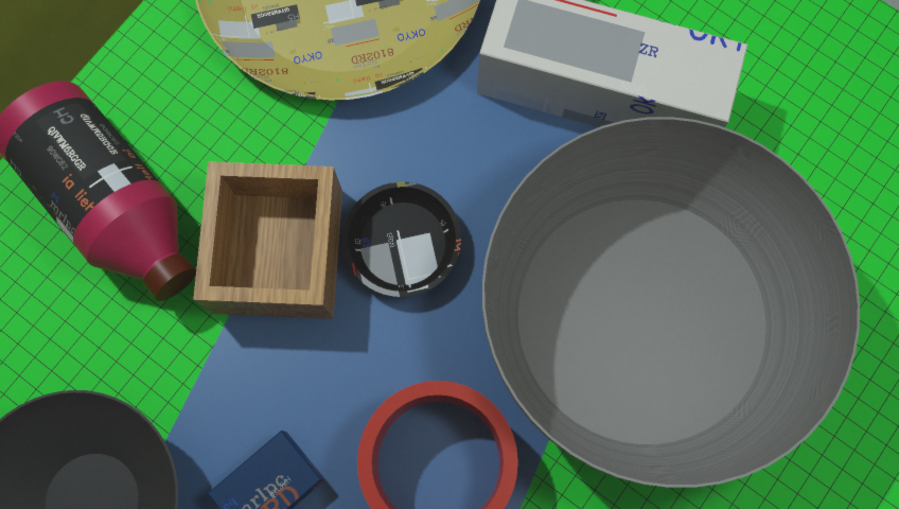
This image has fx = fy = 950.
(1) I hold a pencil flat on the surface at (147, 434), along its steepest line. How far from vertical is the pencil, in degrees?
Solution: 36°
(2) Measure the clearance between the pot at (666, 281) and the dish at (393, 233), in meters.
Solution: 0.032 m
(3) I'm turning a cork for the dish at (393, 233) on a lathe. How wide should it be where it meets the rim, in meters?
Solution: 0.069 m
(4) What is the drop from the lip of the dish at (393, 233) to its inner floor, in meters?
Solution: 0.013 m
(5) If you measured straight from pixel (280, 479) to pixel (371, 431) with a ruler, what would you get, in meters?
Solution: 0.069 m
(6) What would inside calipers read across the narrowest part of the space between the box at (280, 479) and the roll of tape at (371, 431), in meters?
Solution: 0.025 m
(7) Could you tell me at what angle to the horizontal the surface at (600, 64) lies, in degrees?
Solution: 0°
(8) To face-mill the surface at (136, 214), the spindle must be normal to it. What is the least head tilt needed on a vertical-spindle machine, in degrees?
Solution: 39°
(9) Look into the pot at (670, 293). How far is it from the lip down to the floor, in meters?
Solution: 0.082 m
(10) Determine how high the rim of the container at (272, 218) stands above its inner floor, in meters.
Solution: 0.041 m
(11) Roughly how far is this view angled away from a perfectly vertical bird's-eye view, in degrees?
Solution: 13°
